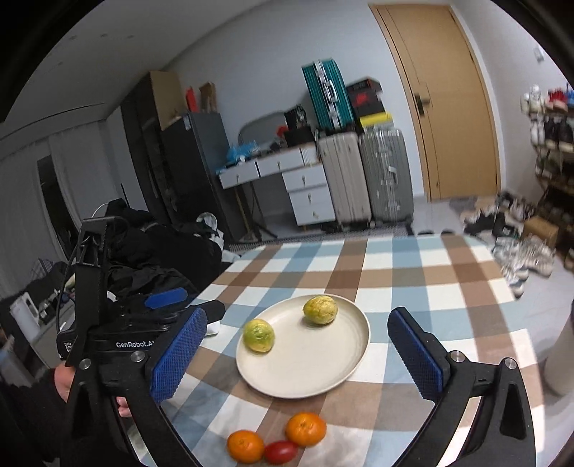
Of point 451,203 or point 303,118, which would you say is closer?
point 303,118

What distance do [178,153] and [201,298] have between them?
2.05m

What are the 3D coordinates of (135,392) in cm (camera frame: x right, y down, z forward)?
(-5.1, 4.5, 4.4)

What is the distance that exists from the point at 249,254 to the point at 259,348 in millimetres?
434

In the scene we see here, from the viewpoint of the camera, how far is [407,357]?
3.20 inches

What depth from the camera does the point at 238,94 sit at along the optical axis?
1954 millimetres

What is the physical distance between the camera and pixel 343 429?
0.578 ft

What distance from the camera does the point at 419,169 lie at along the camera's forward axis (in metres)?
1.85

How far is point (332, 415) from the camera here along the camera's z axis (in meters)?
0.20

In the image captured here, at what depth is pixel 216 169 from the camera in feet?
6.67

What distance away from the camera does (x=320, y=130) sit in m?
1.59

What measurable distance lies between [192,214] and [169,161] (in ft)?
2.20

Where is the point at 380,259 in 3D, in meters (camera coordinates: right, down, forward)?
(0.187, 0.024, 0.471)

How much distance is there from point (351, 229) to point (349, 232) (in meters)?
0.05

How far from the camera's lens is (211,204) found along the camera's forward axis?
207.9 centimetres

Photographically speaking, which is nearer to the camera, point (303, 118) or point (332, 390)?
point (332, 390)
